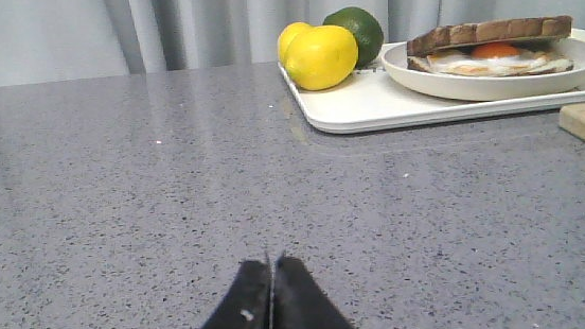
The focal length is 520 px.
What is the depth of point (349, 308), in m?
0.230
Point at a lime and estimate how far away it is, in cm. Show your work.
Position in the image: (355, 19)
Opposite edges: (340, 9), (377, 56)
Span in pixels = √((377 − 340)² + (56 − 9)²) = 60 px
Actual span ≈ 6.8 cm
Distance from the camera = focal length × actual span ÷ span in pixels = 520 × 6.8 ÷ 60 = 58.9 cm
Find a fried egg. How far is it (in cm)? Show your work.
Position in the image: (490, 59)
Opposite edges: (426, 59), (569, 59)
Span in pixels = 569 − 426 = 143 px
Actual span ≈ 13.2 cm
Distance from the camera = focal length × actual span ÷ span in pixels = 520 × 13.2 ÷ 143 = 48.0 cm
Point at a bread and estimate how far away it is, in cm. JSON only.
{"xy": [544, 28], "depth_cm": 47.6}
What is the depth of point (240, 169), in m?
0.380
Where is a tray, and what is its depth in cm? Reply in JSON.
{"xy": [369, 102], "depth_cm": 48.9}
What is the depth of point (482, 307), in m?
0.224
